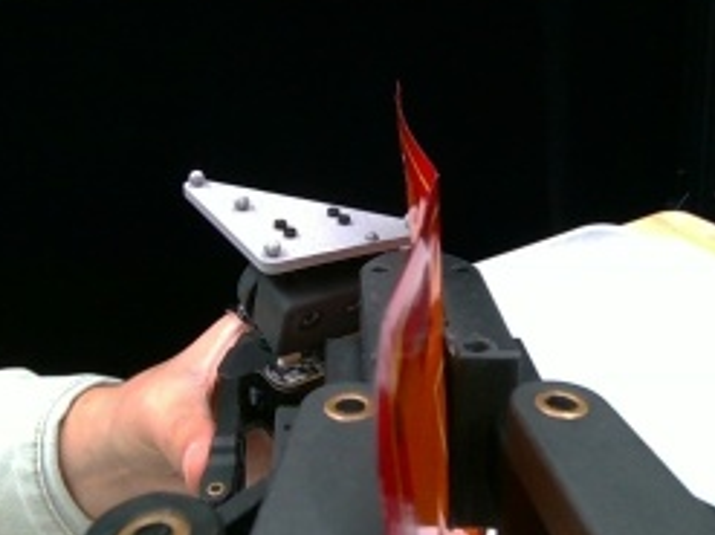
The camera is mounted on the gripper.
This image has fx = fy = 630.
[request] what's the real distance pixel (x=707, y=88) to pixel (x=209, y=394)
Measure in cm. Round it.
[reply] 147
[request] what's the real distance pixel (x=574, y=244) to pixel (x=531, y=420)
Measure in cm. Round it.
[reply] 44
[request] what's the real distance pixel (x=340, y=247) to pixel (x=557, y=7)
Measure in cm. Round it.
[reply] 125
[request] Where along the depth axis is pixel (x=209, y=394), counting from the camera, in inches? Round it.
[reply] 9
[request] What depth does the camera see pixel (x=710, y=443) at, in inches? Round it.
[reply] 15
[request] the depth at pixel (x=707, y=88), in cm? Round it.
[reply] 136
